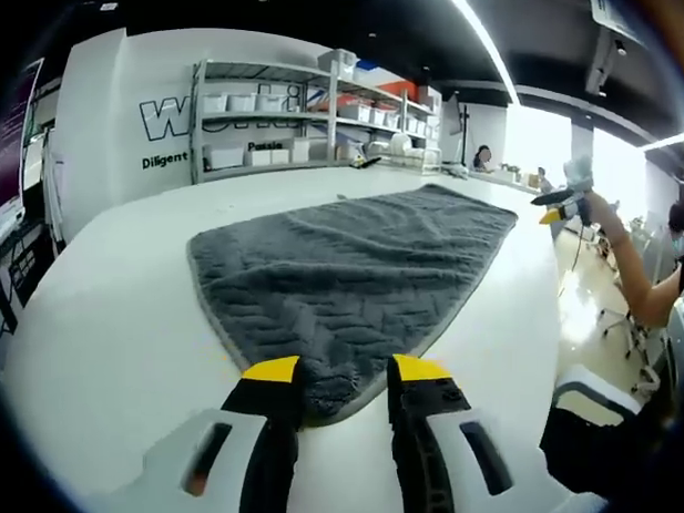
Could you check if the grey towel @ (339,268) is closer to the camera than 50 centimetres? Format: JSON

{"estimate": true}

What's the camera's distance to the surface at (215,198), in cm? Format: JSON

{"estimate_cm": 57.8}

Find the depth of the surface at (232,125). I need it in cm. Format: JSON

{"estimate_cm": 219.6}

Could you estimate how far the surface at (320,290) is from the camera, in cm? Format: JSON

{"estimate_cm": 20.2}

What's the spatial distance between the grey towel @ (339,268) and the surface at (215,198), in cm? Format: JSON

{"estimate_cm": 52.6}

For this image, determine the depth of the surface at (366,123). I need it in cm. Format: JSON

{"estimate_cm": 284.9}

